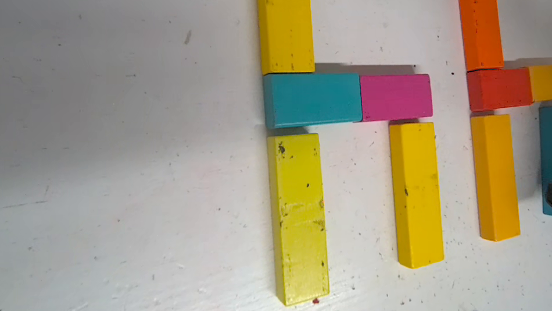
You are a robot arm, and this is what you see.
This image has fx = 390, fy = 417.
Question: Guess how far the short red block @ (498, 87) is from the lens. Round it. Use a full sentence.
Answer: The short red block @ (498, 87) sits 0.31 meters from the camera.

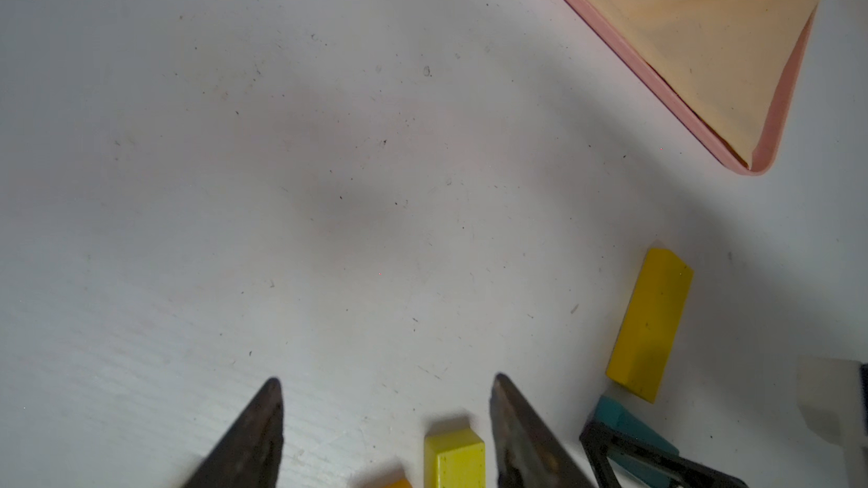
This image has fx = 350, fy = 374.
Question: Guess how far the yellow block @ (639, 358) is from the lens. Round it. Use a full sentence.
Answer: The yellow block @ (639, 358) sits 0.22 meters from the camera.

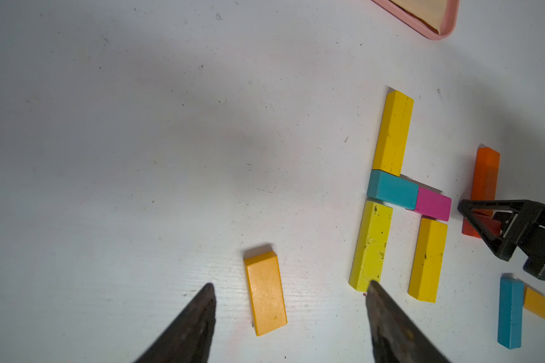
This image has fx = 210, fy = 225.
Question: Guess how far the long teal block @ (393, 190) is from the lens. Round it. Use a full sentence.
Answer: The long teal block @ (393, 190) sits 0.24 meters from the camera.

